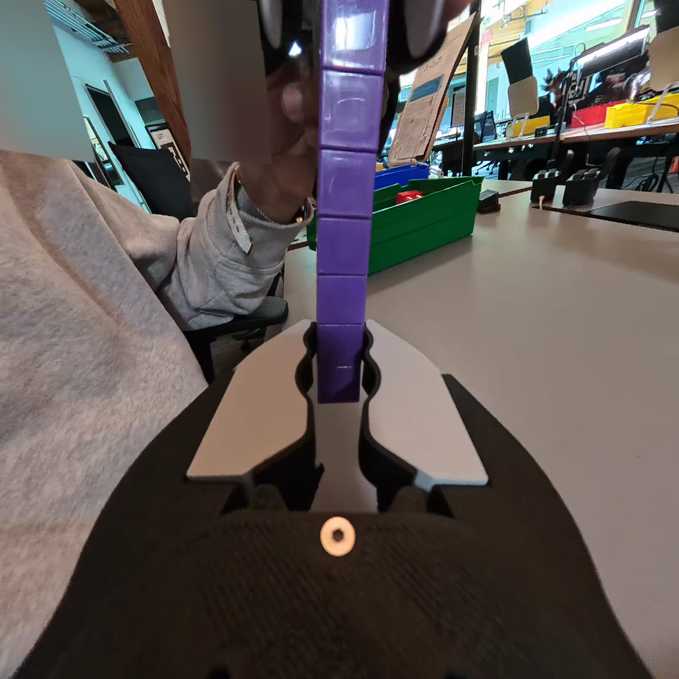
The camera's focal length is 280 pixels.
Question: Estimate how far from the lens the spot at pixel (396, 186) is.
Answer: ~26.1 in

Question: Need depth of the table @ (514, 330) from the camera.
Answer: ~11.8 in

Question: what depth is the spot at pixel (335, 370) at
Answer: ~4.9 in

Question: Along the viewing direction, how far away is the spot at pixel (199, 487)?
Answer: ~2.4 in

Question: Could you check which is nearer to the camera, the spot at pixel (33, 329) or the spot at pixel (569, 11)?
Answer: the spot at pixel (33, 329)

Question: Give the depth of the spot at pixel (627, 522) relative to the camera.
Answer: ~5.9 in

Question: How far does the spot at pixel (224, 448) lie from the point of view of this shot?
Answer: ~2.7 in

